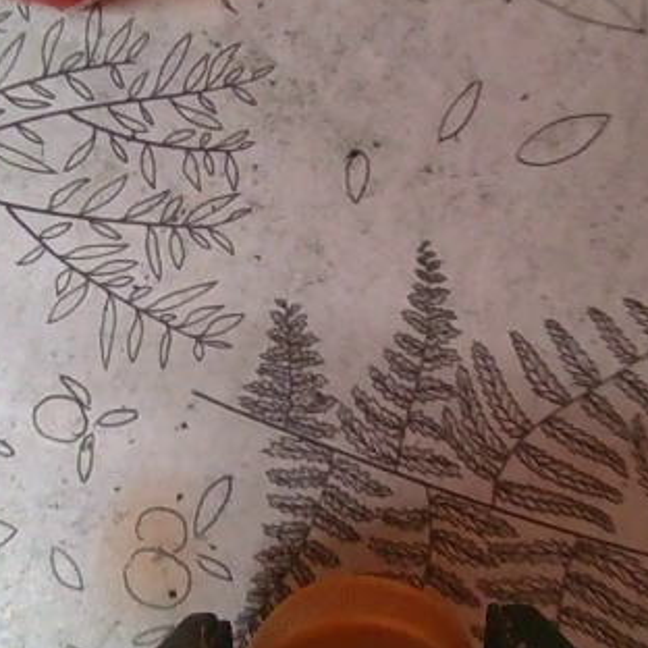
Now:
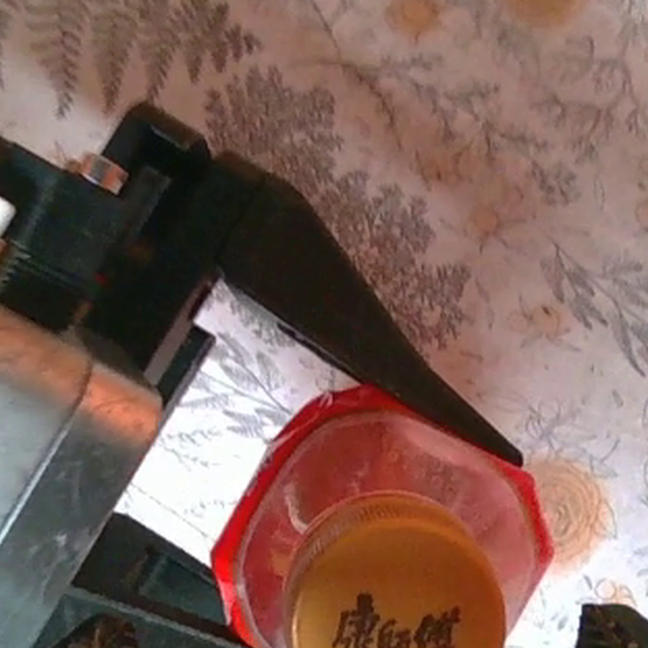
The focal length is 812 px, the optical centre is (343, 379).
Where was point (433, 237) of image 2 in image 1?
out of view
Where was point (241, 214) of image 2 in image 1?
moved
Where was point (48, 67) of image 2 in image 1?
out of view
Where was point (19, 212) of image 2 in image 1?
out of view
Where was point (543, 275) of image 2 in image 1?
out of view
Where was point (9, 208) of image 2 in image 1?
out of view
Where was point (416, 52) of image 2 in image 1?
out of view
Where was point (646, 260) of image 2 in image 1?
out of view
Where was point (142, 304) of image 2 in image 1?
out of view
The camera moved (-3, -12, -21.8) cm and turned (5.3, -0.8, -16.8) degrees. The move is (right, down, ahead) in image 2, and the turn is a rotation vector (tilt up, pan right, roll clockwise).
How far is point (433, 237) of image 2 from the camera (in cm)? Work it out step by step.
In image 1: out of view, so can't triangulate
Estimated depth ≈ 33.1 cm
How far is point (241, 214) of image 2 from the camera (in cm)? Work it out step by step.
In image 1: it moved, so can't triangulate
Estimated depth ≈ 14.2 cm
